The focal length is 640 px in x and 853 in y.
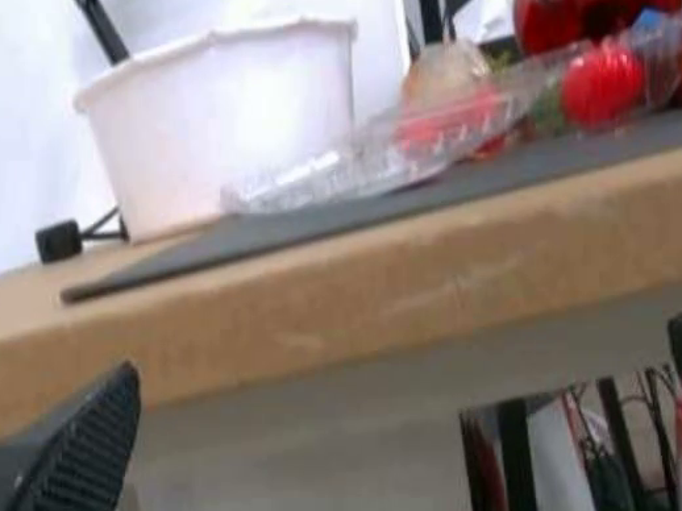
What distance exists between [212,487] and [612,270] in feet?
2.66

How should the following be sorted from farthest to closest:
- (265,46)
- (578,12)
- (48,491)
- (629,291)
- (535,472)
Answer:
(535,472)
(265,46)
(578,12)
(629,291)
(48,491)

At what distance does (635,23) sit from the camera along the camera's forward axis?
342mm

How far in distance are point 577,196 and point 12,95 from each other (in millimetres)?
883

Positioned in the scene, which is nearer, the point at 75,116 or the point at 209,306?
the point at 209,306

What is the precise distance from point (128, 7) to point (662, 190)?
80.4cm

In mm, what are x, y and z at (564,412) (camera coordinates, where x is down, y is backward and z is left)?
(210, -1118, -396)

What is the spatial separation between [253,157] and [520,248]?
317 mm

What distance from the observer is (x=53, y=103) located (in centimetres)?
86.9

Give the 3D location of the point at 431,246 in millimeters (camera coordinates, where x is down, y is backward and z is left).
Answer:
(-1, -162, -23)

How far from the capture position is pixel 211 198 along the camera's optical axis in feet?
1.50

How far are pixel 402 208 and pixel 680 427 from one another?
1345mm

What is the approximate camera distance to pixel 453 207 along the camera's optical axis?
0.18 m

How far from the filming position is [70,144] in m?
0.87

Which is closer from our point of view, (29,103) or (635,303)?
(635,303)

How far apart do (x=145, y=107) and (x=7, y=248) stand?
22.18 inches

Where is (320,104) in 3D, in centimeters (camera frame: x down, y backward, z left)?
(-8.2, -47.9, 1.4)

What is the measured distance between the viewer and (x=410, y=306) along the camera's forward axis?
16.3 centimetres

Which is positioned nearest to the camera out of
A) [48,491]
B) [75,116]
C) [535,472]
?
[48,491]

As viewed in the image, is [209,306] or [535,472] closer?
[209,306]

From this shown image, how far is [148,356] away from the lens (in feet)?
0.56

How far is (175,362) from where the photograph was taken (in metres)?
0.17

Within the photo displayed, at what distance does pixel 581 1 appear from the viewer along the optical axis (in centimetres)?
36.4
